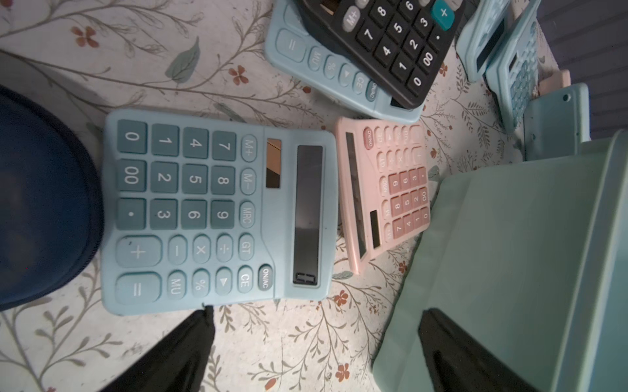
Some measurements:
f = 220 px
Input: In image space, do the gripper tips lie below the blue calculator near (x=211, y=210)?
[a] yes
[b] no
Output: [a]
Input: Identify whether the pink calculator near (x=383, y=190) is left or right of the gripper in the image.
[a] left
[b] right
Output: [b]
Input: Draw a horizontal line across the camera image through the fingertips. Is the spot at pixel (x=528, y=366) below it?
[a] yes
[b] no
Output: [a]
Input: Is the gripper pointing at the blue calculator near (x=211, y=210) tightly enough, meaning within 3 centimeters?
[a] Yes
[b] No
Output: [b]
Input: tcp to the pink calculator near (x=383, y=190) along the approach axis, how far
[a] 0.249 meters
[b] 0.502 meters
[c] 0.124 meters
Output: [c]
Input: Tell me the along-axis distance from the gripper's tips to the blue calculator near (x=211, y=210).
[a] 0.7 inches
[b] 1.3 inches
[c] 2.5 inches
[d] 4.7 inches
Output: [c]
